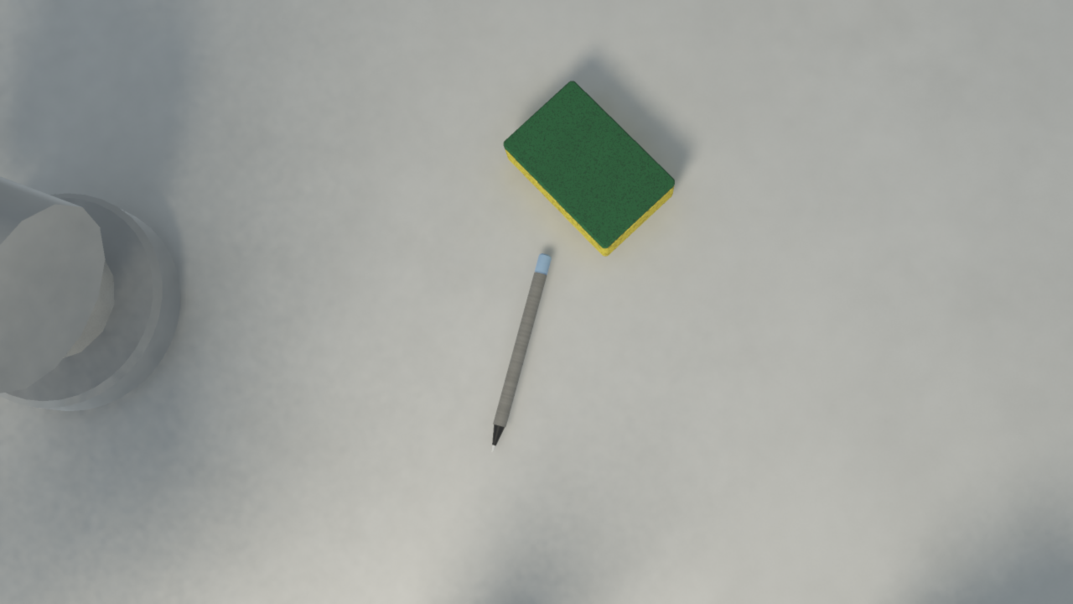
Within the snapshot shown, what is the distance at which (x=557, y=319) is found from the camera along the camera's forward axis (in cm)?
64.5

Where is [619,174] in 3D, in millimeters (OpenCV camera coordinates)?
(51, -78, 629)

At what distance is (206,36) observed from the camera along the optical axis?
69.9 centimetres

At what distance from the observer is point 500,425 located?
0.628 meters

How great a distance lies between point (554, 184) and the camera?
2.071 feet

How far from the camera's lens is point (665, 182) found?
0.626m

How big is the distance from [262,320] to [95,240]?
12.9 centimetres

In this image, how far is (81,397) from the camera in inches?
24.68

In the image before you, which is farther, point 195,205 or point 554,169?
point 195,205

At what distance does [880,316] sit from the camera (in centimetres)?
62.9

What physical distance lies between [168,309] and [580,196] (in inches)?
10.65

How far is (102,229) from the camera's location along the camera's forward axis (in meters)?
0.643

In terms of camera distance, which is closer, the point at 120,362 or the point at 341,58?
the point at 120,362

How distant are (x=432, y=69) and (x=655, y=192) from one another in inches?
6.98

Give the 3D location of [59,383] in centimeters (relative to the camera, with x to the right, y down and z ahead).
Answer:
(-29.4, 5.0, 62.8)

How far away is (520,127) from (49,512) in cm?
38.7

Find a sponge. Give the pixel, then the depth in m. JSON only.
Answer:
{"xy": [589, 168], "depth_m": 0.631}
